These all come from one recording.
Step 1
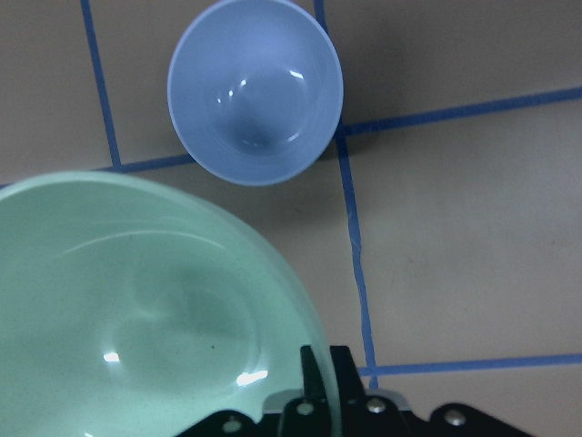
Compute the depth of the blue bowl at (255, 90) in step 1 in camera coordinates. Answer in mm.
Around 382 mm

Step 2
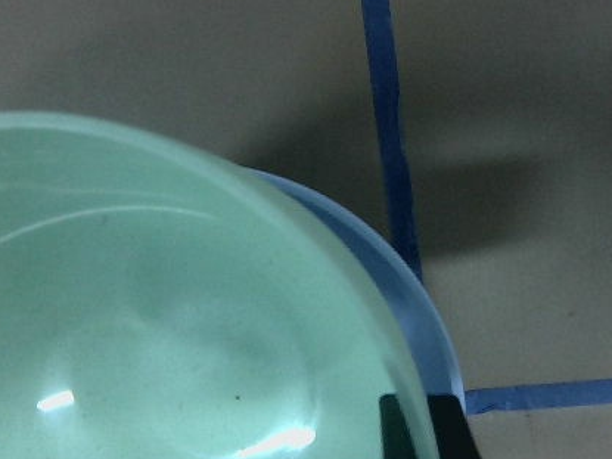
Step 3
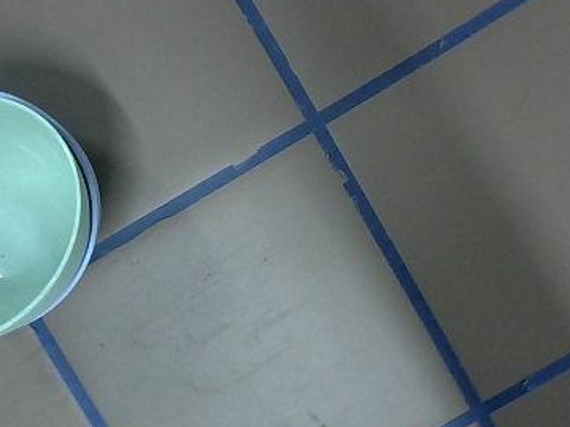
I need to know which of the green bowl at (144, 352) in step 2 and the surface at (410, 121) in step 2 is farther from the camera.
The surface at (410, 121) in step 2

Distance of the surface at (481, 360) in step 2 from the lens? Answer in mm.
Around 259 mm

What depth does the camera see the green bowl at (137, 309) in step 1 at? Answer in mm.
Around 194 mm

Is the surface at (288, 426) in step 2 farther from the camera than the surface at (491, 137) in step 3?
No

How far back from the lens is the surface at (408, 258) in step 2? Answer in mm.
Around 255 mm

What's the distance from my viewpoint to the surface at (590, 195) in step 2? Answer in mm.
Around 240 mm

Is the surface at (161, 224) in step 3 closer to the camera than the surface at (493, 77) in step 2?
No

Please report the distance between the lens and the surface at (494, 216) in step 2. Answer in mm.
Around 247 mm

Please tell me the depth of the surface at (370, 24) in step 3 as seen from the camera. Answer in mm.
Around 488 mm

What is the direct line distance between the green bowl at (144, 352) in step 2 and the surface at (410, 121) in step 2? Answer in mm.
Around 118 mm

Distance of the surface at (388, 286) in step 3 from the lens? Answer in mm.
Around 514 mm

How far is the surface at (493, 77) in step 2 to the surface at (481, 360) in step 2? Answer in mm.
Around 106 mm

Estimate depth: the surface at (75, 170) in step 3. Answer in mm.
Around 423 mm

